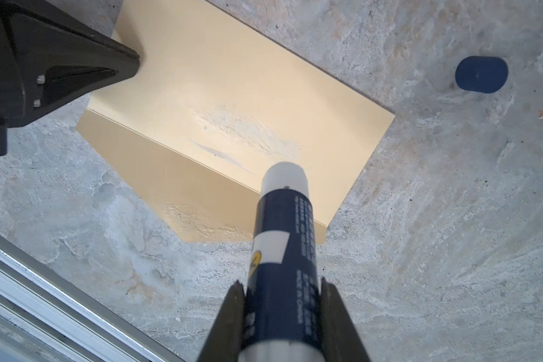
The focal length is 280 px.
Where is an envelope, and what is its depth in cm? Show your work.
Pixel: (236, 95)
Edges: (161, 217), (268, 38)
Size in the image = √((268 - 161)² + (217 - 38)²) = 209 px
Physical size ≈ 16.9 cm
Distance = focal length · physical size / size in the image = 280 · 16.9 / 209 = 22.6 cm
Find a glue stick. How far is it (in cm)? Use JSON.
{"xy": [283, 231], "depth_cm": 10.2}
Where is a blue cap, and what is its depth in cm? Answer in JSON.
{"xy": [482, 74], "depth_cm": 20.9}
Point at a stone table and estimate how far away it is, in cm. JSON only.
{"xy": [508, 218], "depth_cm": 27.1}
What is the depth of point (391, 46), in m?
0.22
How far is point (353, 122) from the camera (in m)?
0.24
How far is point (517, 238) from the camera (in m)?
0.28
